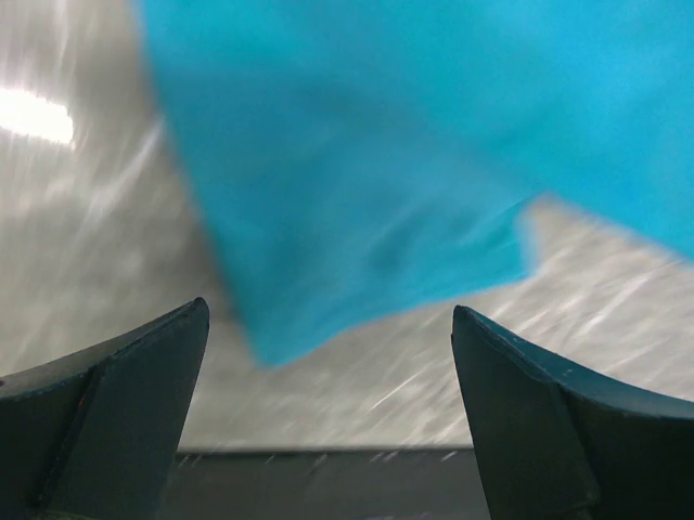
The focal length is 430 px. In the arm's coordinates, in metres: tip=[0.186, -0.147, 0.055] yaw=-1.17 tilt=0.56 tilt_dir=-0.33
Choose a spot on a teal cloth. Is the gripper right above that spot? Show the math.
Teal cloth: pixel (367, 143)
Going straight down, the gripper lands at: (293, 259)
Gap right in the image ≈ 0.032 m
Gap up in the image ≈ 0.048 m
Image right, in the arm's axes = (cos(yaw), sin(yaw)) = (cos(-1.17), sin(-1.17)) = (0.390, -0.921)
Image up, in the arm's axes = (-sin(yaw), cos(yaw)) = (0.921, 0.390)
Move = gap right · image right + gap up · image up = 0.032 · (0.390, -0.921) + 0.048 · (0.921, 0.390) = (0.057, -0.011) m
New position = tip + move = (0.186, -0.147) + (0.057, -0.011) = (0.243, -0.158) m
Distance to move = √(0.057² + (-0.011)²) = 0.058 m
Lined up (within 0.02 m)? 0.058 ≥ 0.02, so no
